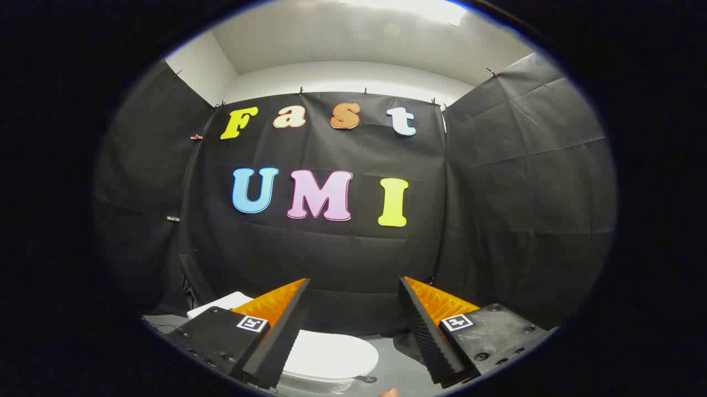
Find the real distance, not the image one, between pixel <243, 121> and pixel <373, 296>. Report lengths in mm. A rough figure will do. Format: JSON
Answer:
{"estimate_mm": 1718}
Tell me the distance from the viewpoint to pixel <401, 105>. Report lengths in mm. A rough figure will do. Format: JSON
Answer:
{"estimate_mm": 1129}
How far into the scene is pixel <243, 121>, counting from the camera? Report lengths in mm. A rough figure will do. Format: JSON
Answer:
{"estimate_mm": 1041}
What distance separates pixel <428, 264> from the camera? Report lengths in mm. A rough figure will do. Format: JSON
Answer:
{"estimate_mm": 977}
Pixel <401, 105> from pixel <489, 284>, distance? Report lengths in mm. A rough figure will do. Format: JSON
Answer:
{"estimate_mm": 1439}
